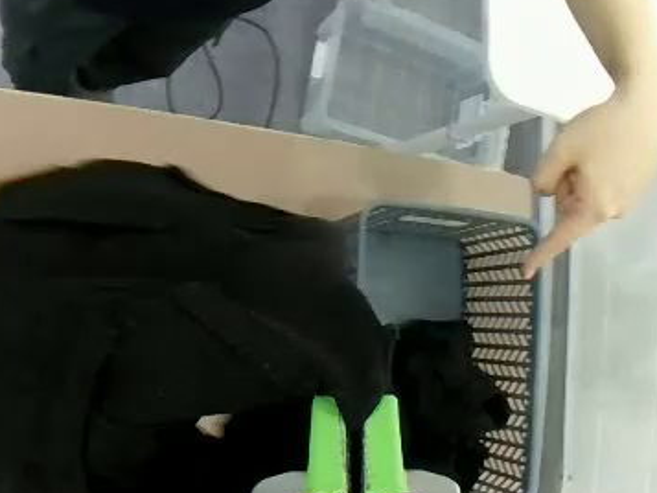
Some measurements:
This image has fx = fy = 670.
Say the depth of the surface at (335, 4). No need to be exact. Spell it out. Six feet.
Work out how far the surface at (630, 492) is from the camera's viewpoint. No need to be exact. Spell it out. Six feet.
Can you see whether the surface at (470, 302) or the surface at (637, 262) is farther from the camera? The surface at (637, 262).
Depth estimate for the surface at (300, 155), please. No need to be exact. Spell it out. Two feet.
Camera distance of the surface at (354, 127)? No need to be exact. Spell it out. Five feet.
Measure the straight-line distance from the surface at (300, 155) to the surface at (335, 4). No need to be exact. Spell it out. Four feet.
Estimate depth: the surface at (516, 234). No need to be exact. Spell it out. Two feet.
